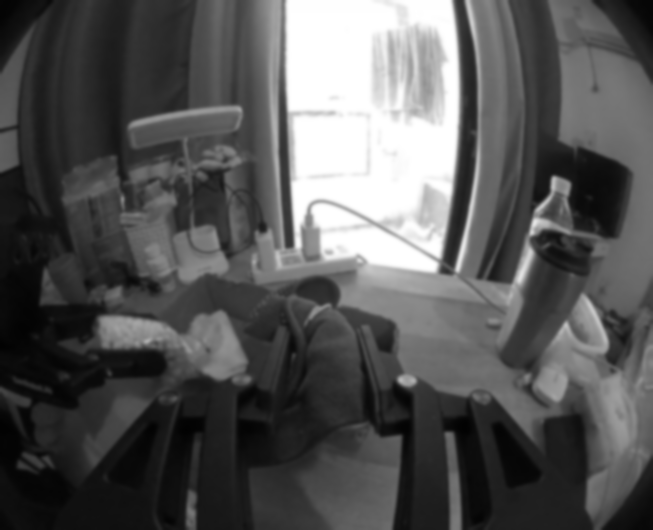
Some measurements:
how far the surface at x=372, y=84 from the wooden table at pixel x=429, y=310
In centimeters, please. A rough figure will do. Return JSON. {"value_cm": 161}
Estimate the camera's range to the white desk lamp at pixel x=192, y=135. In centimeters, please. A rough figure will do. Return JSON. {"value_cm": 27}
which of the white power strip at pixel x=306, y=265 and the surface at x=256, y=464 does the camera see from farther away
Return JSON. {"value": "white power strip at pixel x=306, y=265"}
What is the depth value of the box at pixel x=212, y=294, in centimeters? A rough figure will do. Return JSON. {"value_cm": 33}
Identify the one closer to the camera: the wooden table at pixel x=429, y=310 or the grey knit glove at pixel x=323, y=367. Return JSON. {"value": "grey knit glove"}
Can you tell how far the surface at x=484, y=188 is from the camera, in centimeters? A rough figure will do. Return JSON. {"value_cm": 71}
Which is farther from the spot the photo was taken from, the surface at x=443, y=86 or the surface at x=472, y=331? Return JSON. {"value": "surface at x=443, y=86"}
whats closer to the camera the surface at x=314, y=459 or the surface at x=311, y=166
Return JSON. {"value": "surface at x=314, y=459"}
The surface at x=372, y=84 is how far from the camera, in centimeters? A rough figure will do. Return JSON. {"value_cm": 132}
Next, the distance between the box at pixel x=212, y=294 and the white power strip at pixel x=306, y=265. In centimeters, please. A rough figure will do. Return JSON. {"value_cm": 17}
